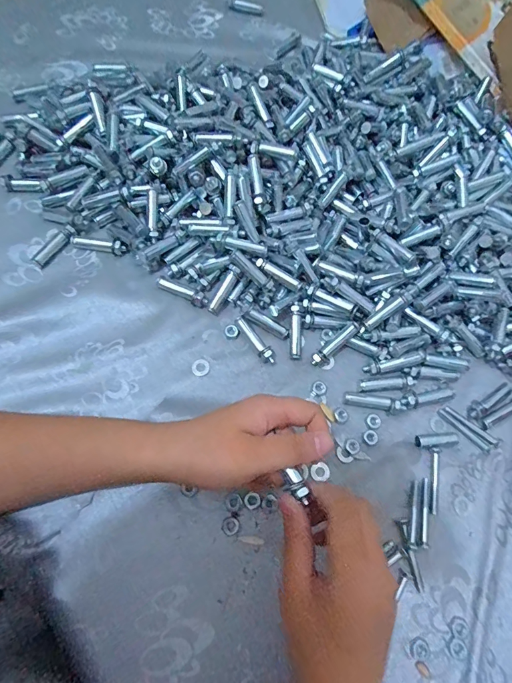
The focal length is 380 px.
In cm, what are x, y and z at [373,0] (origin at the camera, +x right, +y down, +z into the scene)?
(15.9, -46.0, 51.6)

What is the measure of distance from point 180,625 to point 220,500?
91 mm

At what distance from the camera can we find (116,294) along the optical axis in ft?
1.235

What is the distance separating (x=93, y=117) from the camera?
1.315ft

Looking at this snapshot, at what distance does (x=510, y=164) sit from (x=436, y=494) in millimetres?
383

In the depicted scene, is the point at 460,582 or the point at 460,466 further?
the point at 460,466

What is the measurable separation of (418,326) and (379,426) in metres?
0.104

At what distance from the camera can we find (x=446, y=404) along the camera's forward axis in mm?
362

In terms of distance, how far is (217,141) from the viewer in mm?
376

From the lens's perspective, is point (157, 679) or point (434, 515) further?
point (434, 515)

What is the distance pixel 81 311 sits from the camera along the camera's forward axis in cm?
36.3

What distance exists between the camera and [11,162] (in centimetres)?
40.9

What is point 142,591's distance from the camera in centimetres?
29.4

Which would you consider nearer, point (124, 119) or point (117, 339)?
point (117, 339)

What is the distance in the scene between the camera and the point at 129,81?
1.409 ft

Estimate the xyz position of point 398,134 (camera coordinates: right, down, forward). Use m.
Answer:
(0.162, -0.237, 0.438)

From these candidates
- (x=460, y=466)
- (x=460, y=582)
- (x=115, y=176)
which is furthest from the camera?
(x=115, y=176)

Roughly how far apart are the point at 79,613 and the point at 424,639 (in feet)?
0.866

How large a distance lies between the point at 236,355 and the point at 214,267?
88 millimetres

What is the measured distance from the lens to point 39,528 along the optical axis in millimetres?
299

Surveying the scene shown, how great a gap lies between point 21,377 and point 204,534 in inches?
8.26

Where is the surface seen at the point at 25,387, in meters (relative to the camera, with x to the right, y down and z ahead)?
(-0.203, 0.040, 0.336)

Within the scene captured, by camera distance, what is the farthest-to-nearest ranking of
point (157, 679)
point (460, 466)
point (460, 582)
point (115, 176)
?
point (115, 176) → point (460, 466) → point (460, 582) → point (157, 679)
